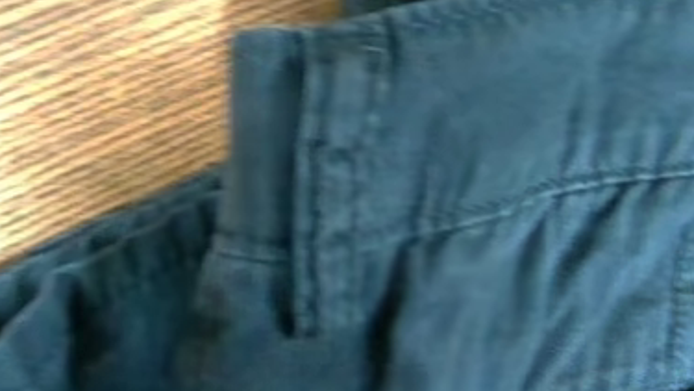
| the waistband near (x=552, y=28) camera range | 10.8cm |
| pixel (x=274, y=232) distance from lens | 8.8cm |
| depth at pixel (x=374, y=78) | 8.9cm |
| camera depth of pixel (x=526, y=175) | 11.2cm |
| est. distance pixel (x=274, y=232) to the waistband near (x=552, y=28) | 6.1cm |
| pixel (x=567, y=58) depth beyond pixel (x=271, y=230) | 2.4cm |
